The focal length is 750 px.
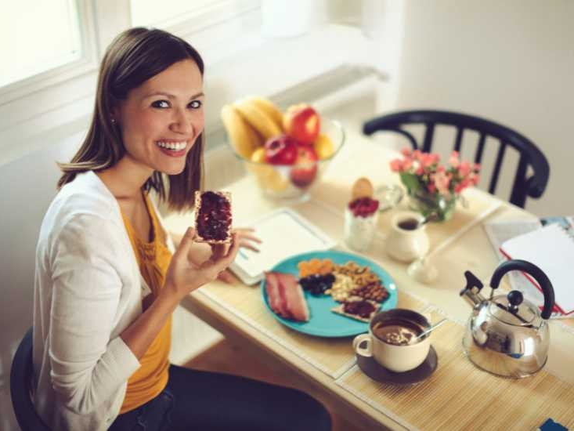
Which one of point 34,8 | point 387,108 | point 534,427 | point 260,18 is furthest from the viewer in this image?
point 387,108

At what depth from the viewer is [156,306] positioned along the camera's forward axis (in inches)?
55.8

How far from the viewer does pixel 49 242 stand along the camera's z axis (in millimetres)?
1353

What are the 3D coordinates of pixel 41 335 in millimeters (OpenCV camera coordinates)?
(-481, 235, 1469)

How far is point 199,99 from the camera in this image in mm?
1484

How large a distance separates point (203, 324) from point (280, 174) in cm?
79

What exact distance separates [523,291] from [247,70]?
1.05 m

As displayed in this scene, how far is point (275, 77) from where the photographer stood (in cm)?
235

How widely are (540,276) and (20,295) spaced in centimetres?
124

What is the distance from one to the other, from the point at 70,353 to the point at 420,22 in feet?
6.18

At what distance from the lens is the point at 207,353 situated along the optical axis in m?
2.63

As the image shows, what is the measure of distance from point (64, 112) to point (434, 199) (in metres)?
0.94

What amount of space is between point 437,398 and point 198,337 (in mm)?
1263

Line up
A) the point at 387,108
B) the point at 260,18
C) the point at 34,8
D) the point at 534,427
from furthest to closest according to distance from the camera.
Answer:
1. the point at 387,108
2. the point at 260,18
3. the point at 34,8
4. the point at 534,427

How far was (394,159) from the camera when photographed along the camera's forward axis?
6.58 ft

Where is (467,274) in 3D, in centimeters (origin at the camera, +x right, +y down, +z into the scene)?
(36, 12, 151)

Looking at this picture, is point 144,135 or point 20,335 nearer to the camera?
point 144,135

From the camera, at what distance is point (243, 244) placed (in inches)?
71.2

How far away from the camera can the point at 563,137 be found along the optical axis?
2527mm

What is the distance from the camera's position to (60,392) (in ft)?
4.45

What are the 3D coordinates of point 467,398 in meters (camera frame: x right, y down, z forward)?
(0.35, 0.35, 1.44)

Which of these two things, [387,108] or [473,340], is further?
[387,108]

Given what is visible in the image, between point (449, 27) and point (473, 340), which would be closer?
point (473, 340)
